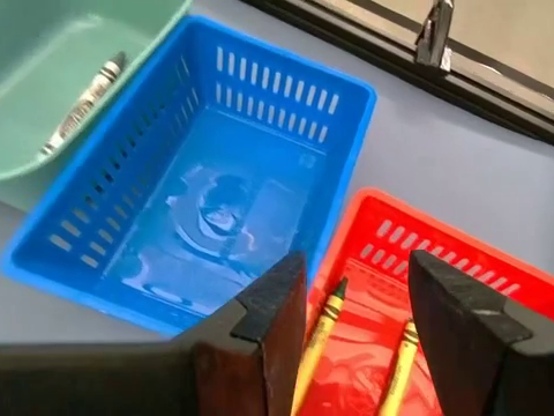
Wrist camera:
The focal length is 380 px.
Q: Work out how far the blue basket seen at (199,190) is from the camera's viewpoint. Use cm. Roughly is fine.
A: around 22 centimetres
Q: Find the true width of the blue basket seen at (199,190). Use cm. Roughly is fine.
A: around 11 centimetres
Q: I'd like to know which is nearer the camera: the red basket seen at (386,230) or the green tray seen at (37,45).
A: the red basket
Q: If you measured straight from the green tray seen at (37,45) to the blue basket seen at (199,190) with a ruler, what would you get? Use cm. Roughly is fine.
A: around 14 centimetres
